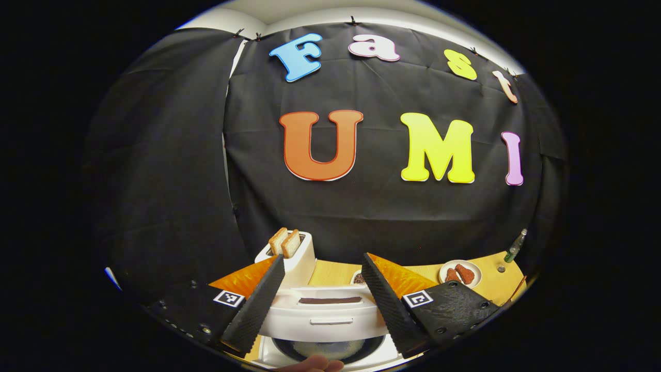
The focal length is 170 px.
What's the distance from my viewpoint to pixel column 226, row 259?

About 596mm from the camera.

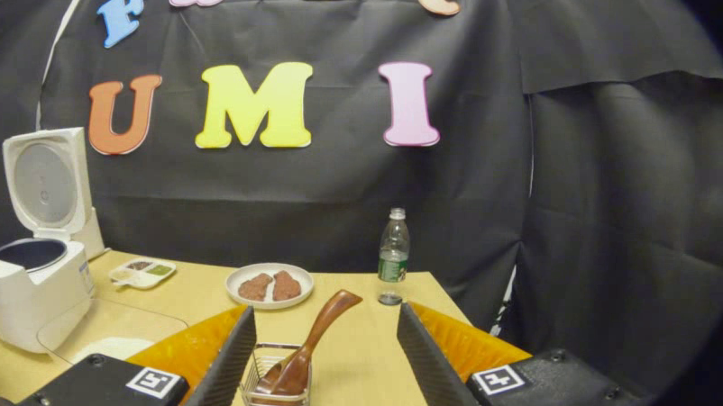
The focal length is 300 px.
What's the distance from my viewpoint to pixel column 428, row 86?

About 787mm from the camera.

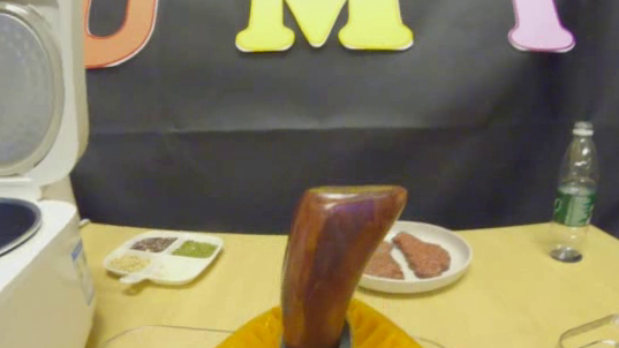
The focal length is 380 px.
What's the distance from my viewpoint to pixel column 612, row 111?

About 647mm from the camera.

